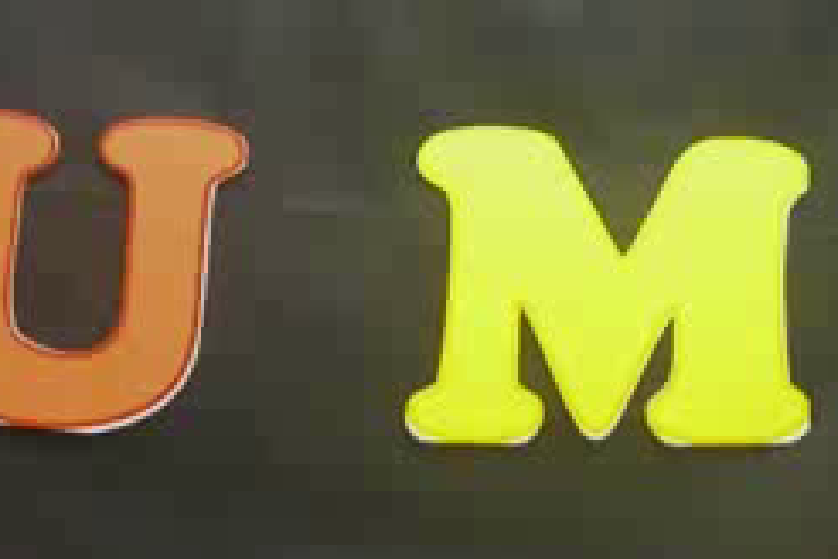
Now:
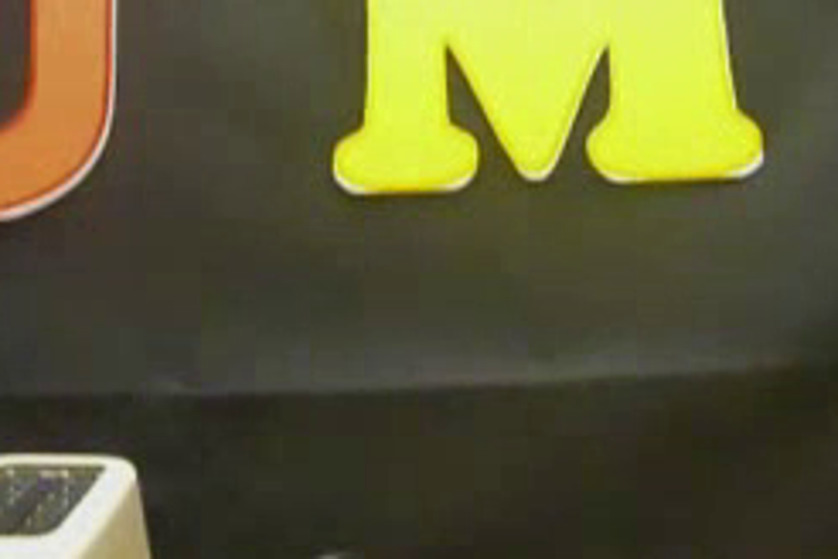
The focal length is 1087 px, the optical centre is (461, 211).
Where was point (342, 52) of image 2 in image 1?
[422, 307]
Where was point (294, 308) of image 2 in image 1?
[359, 539]
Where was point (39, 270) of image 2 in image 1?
[118, 481]
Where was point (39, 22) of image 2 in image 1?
[134, 249]
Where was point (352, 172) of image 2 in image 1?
[423, 422]
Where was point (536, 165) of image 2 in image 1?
[596, 426]
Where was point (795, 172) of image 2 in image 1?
out of view
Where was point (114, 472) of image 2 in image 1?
out of view
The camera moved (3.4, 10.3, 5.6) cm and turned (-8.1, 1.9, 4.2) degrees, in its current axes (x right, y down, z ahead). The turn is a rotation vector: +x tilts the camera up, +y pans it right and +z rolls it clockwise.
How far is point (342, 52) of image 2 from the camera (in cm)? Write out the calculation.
Match in image 1: (422, 307)
Lens distortion: too large to triangulate
Estimated depth ≈ 83.6 cm
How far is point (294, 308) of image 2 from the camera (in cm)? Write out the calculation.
Match in image 1: (359, 539)
Lens distortion: too large to triangulate
Estimated depth ≈ 82.3 cm
